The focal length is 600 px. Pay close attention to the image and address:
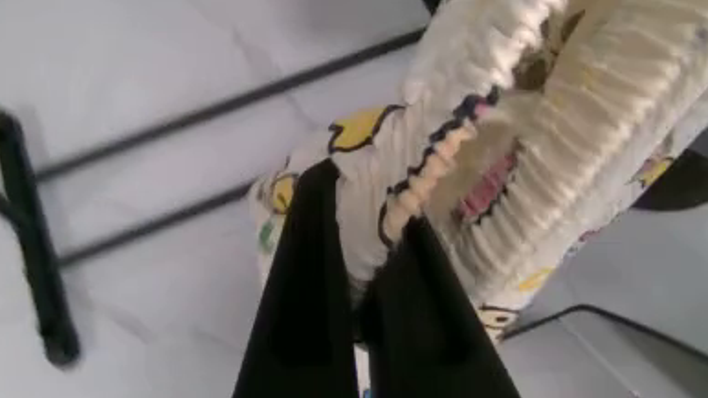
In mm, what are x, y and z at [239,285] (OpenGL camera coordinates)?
(-158, -117, -800)

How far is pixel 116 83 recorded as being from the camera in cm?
89.3

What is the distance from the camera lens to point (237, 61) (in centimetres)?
92.7

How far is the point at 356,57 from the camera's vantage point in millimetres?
942

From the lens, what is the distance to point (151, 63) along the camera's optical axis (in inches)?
35.90

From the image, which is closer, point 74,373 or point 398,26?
point 74,373

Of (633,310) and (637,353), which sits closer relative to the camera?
(637,353)

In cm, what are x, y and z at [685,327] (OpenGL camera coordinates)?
(42.7, -16.7, -81.9)

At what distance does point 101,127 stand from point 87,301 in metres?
0.266

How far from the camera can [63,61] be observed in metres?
0.897

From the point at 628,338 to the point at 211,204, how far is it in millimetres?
541

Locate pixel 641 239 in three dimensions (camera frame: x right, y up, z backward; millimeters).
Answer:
(390, -55, -860)

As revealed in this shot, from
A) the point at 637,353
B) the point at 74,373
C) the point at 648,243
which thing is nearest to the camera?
the point at 637,353

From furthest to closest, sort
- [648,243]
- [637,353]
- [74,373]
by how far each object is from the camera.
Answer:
1. [648,243]
2. [74,373]
3. [637,353]

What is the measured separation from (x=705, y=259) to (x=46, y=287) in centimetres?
88.3

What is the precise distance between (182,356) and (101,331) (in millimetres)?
114

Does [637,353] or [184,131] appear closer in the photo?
[637,353]

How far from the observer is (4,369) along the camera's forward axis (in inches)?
28.55

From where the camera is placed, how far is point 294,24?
960 mm

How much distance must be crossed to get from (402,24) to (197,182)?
0.419m

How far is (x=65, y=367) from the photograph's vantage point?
0.733 metres

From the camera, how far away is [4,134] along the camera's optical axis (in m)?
0.820

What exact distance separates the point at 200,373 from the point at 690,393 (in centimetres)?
53.2
